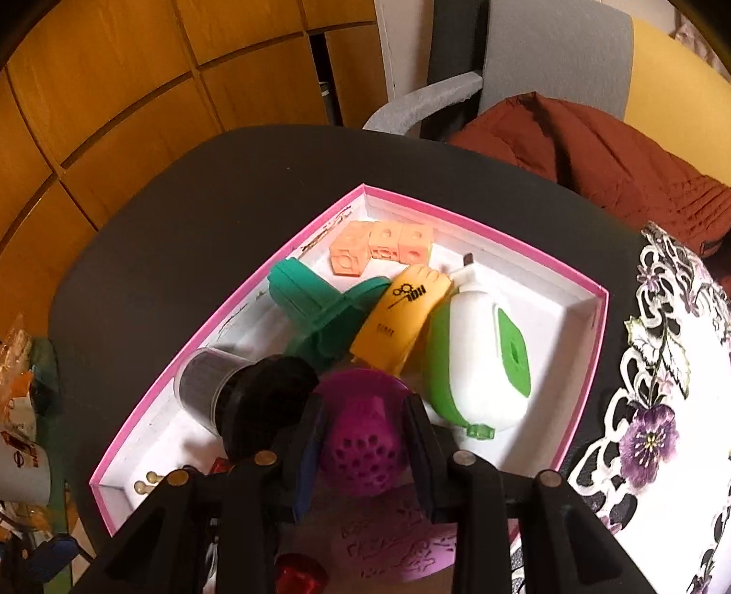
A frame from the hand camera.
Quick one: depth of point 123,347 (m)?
About 0.202 metres
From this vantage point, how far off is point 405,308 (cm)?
About 14.1 centimetres
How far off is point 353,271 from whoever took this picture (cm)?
About 18.7 centimetres
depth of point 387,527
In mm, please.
About 87 millimetres
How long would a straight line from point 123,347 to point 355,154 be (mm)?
About 317 millimetres
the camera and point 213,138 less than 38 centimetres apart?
Nope
